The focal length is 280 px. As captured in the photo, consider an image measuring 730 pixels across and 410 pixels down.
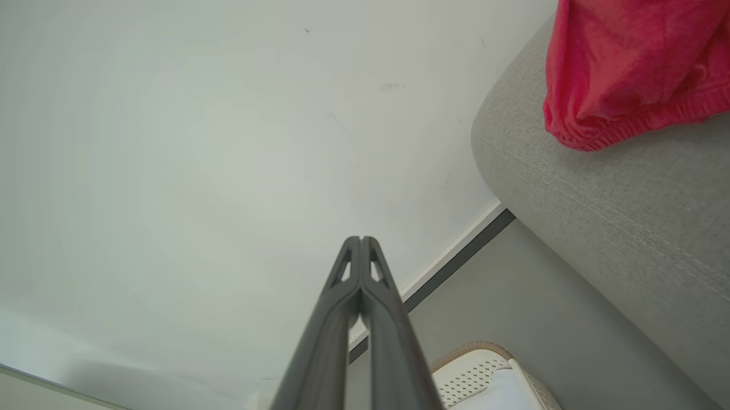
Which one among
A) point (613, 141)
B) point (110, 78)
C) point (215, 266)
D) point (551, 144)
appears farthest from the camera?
point (215, 266)

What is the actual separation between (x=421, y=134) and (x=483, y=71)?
157 mm

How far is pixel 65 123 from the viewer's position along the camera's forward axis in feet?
1.607

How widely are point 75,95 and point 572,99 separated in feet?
2.417

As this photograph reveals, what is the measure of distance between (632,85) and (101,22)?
0.689 metres

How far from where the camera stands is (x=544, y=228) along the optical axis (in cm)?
30.2

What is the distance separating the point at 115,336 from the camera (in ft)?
2.544

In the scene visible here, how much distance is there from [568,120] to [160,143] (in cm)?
64.1

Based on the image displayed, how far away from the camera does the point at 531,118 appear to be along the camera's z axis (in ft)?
0.959

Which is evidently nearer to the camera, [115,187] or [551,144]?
[551,144]

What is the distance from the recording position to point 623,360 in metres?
0.387

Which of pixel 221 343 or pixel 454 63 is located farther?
pixel 221 343

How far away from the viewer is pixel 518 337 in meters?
0.536

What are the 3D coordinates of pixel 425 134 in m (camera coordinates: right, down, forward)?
(0.126, -0.191, 0.558)

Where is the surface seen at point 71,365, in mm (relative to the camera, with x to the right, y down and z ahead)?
(-925, 435, 824)

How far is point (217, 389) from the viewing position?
0.921 metres

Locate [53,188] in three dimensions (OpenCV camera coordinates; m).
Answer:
(-0.649, -0.085, 0.548)

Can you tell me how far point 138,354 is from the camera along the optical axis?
817 mm

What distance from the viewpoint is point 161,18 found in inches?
16.84

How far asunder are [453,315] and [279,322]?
1.559ft

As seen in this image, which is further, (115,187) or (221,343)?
(221,343)

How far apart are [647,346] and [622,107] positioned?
0.409 metres

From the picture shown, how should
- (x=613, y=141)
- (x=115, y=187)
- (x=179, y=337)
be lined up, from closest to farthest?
(x=613, y=141), (x=115, y=187), (x=179, y=337)
